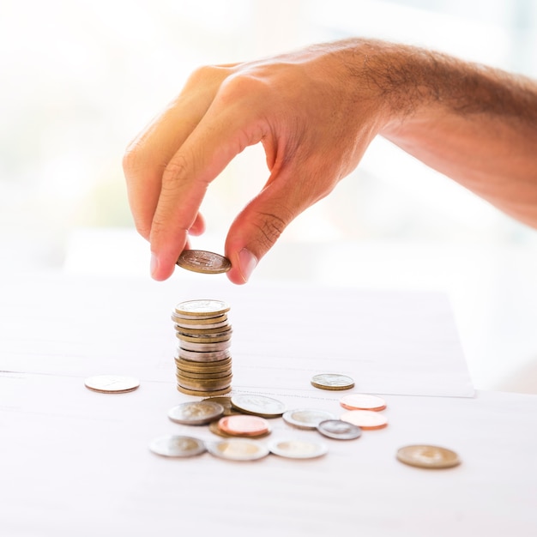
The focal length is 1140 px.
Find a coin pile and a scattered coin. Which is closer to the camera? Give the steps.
Coin pile: pixel (202, 347), depth ≈ 50.4 cm
Scattered coin: pixel (428, 456), depth ≈ 44.0 cm
Compare the depths: 44.0 < 50.4
Closer: scattered coin
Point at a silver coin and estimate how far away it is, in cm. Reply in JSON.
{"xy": [238, 449], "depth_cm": 44.0}
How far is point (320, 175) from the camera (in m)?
0.538
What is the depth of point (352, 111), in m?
0.549
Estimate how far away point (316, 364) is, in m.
0.554
